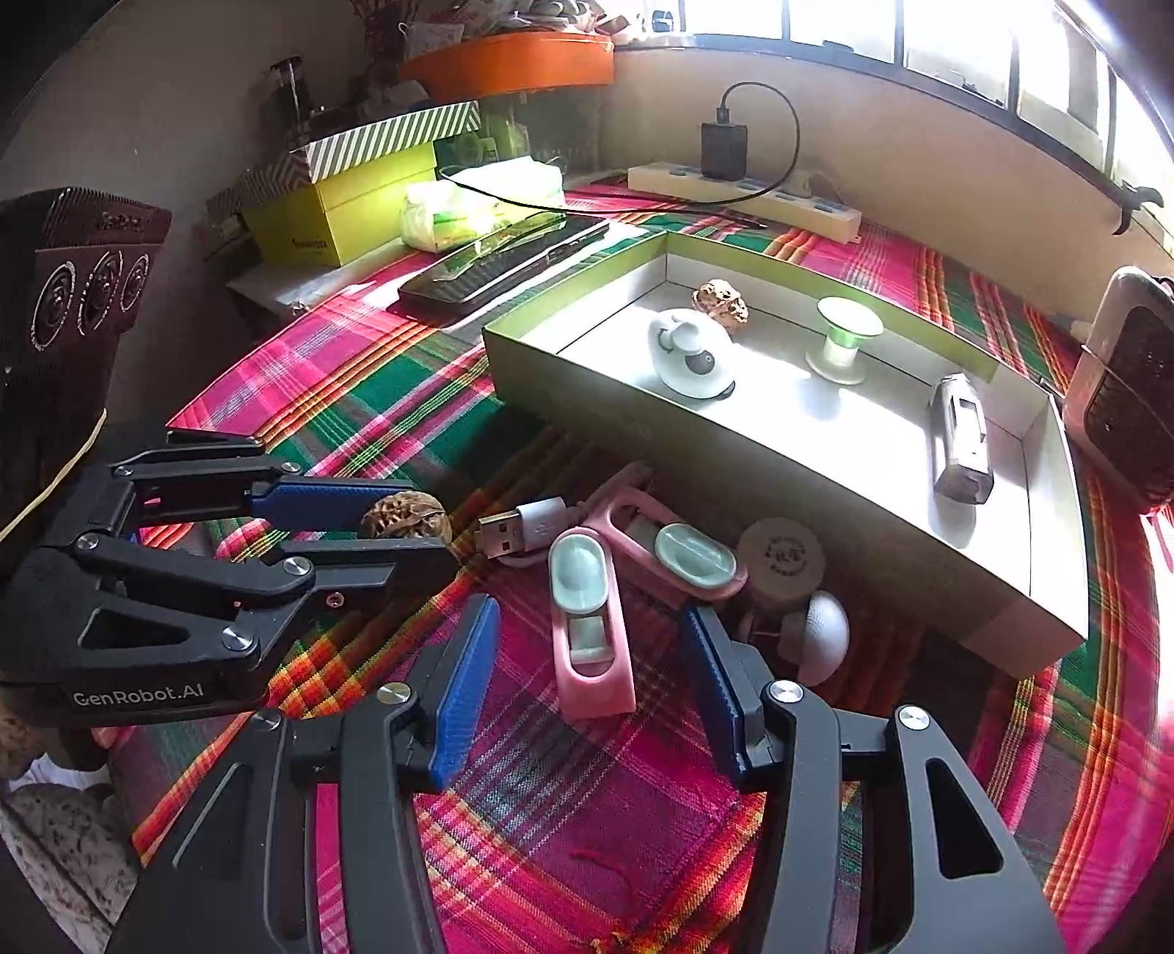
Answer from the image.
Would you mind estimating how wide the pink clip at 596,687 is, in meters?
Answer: About 0.017m
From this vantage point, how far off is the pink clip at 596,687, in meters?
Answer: About 0.097m
